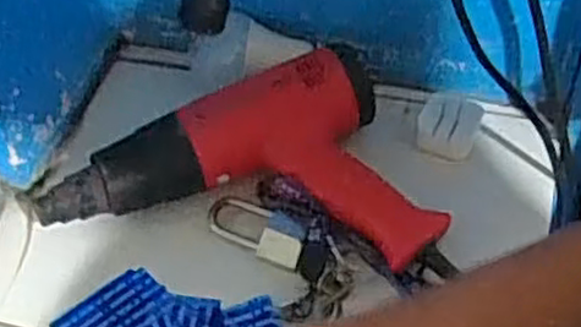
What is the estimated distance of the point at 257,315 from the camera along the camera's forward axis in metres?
0.59

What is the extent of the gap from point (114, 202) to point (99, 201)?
11 millimetres

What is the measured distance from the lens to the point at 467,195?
2.131ft

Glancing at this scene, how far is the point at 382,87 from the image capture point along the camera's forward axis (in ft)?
2.40

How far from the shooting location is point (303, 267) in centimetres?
60.3

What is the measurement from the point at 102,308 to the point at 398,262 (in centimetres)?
21.7

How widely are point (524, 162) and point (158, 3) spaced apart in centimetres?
33.6

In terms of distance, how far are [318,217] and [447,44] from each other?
19.2 cm

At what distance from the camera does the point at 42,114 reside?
0.68 meters

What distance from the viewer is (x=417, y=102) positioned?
0.73 meters

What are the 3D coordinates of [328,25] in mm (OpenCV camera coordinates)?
(31, -113, 713)

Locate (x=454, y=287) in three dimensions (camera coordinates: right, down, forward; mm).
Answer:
(74, 56, 382)

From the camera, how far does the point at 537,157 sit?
0.69 metres

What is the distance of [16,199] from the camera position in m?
0.68

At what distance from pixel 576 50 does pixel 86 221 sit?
1.295 ft

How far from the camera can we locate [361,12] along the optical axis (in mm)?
701

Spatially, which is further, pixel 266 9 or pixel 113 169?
pixel 266 9

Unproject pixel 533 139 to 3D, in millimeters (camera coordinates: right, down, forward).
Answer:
(195, -19, 693)

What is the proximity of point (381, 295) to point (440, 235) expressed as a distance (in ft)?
0.21
